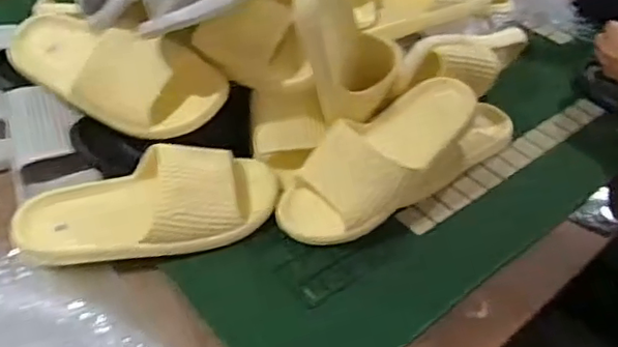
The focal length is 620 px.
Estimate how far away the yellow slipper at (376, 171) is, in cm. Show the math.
Edge pixels: (450, 77), (304, 243)
Real size parallel to the image plane ≈ 23.8 cm
Apparent size = √((450 − 304)² + (243 − 77)²) = 221 px
Depth = focal length × real size ÷ apparent size = 620 × 23.8 ÷ 221 = 66.8 cm
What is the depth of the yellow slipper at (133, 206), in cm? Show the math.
Edge pixels: (12, 220), (278, 186)
Real size parallel to the image plane ≈ 27.1 cm
Apparent size = √((278 − 12)² + (220 − 186)²) = 268 px
Depth = focal length × real size ÷ apparent size = 620 × 27.1 ÷ 268 = 62.7 cm
